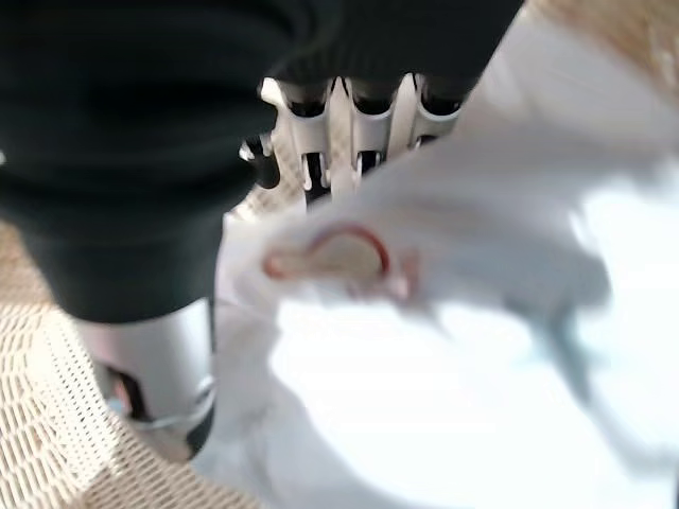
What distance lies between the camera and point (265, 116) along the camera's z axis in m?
0.06

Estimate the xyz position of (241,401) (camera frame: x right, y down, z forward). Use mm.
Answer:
(-33, 53, 136)

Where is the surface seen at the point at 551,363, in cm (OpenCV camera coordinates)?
(9.4, 3.8, 13.9)

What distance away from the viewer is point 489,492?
128 millimetres

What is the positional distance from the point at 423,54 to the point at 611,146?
0.439 ft

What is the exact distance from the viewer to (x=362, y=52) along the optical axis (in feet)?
0.24

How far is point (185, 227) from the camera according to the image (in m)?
0.06

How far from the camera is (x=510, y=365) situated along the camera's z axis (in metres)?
0.14

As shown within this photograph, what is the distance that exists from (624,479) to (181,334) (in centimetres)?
17.1

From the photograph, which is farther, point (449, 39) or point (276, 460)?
point (276, 460)

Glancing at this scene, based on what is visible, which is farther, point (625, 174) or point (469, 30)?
point (625, 174)

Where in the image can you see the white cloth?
[477,351]

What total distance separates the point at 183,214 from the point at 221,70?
0.02 m

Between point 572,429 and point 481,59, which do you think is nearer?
point 481,59

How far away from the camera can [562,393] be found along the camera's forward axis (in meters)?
0.14

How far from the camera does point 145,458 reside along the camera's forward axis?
227mm

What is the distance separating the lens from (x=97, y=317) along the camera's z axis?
0.06 m

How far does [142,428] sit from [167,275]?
0.126 ft
